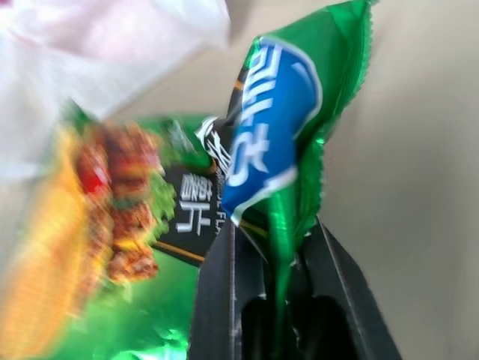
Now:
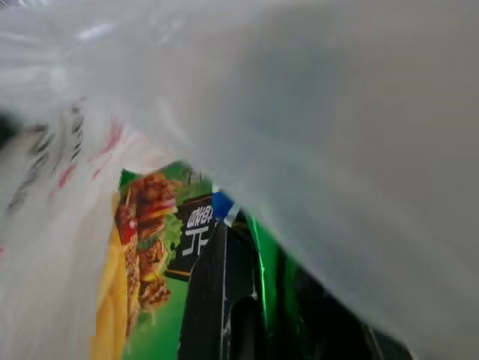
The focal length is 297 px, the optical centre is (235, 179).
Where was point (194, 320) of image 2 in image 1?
on the gripper
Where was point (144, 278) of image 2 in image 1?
moved
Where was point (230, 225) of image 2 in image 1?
on the gripper
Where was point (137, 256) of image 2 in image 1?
moved
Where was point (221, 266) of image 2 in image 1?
on the gripper
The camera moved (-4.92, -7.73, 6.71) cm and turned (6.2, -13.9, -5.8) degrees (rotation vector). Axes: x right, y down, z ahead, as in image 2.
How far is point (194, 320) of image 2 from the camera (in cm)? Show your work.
Match in image 1: it moves with the camera, so can't triangulate
Depth by eye ~ 6.0 cm
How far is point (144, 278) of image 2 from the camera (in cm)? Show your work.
Match in image 1: it moved, so can't triangulate
Depth by eye ~ 11.7 cm
